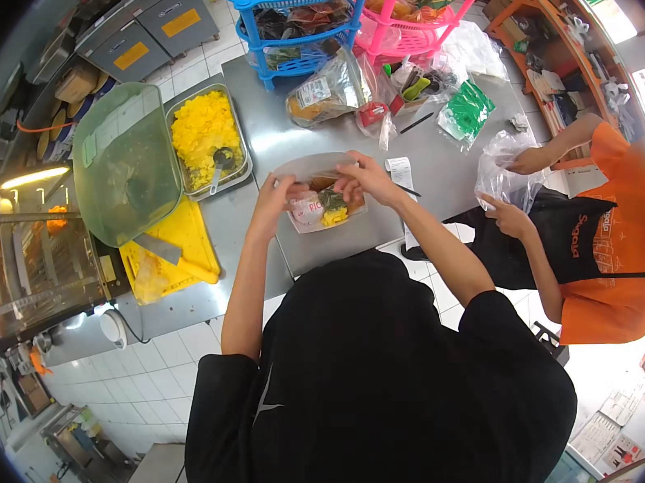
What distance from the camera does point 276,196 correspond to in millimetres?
444

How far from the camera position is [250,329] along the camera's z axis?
0.414m

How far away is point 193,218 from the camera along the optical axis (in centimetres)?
62.8

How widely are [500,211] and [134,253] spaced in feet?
3.495

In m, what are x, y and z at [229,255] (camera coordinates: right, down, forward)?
(-0.254, 0.037, 0.648)

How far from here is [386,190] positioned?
0.451m

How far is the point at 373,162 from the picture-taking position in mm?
483

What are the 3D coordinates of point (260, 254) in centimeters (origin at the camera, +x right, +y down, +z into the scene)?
(-11.0, 2.2, 43.7)

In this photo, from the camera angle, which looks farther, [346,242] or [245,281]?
[346,242]

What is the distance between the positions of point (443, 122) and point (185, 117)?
2.450 feet

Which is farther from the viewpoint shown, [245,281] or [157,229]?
[157,229]

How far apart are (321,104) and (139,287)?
69.8cm

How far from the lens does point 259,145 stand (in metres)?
0.651

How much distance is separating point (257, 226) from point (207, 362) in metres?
0.267

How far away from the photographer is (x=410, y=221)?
0.453 metres

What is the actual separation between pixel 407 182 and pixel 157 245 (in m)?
0.741

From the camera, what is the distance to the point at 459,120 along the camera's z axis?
0.610 m

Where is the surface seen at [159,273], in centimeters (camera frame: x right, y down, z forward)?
(-49.2, 9.4, 63.3)

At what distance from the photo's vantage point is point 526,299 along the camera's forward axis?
65.59 inches

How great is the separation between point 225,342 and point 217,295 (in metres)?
0.287
